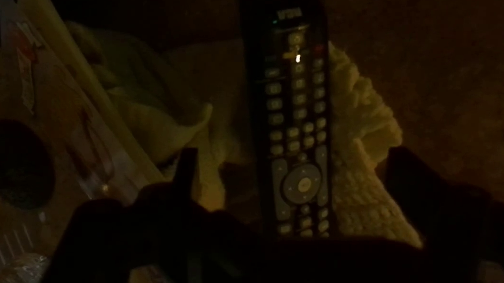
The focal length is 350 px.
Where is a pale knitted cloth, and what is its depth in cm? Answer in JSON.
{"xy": [370, 193], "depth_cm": 21.7}
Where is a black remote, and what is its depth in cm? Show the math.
Position in the image: (291, 97)
Endpoints: (249, 111), (330, 103)
Span in the image = sqrt((330 - 249)^2 + (111 - 103)^2) = 81 px
Actual span: about 4.6 cm
Depth = focal length * actual span / span in the image = 350 * 4.6 / 81 = 19.9 cm
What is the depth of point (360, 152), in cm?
20.5
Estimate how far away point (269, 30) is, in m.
0.173
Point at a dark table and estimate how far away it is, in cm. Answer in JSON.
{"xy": [436, 35], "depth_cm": 19.7}
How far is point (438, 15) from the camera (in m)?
0.195
